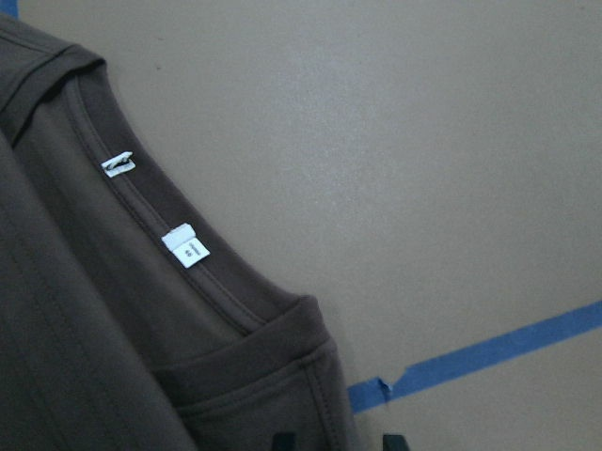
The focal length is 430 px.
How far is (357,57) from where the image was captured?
0.793ft

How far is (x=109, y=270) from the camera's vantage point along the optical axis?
0.613 feet

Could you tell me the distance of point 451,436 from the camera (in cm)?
16.4

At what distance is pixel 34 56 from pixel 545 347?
286mm

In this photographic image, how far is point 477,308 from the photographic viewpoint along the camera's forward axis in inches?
7.29

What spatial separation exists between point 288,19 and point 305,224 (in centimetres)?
13.0

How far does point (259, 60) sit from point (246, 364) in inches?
6.31

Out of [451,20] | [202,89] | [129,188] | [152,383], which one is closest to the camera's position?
[152,383]

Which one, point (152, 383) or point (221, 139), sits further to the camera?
point (221, 139)

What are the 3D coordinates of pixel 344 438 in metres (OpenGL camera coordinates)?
(0.016, -0.080, -0.161)

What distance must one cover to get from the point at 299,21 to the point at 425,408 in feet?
0.697

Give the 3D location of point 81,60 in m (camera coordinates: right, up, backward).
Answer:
(-0.117, 0.086, -0.229)

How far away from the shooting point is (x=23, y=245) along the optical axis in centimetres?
18.2

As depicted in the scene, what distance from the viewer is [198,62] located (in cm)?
23.7

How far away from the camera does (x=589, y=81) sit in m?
0.239

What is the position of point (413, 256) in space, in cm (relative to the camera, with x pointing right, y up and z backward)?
(5.0, -1.4, -19.5)

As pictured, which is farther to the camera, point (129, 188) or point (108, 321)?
point (129, 188)

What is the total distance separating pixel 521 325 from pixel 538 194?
6.6cm

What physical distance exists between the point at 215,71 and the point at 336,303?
0.140 meters

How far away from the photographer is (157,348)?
0.174 metres

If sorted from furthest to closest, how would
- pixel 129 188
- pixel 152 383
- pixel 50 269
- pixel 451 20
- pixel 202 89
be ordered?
pixel 451 20 → pixel 202 89 → pixel 129 188 → pixel 50 269 → pixel 152 383

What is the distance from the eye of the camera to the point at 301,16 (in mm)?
253

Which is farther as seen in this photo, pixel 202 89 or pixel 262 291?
pixel 202 89
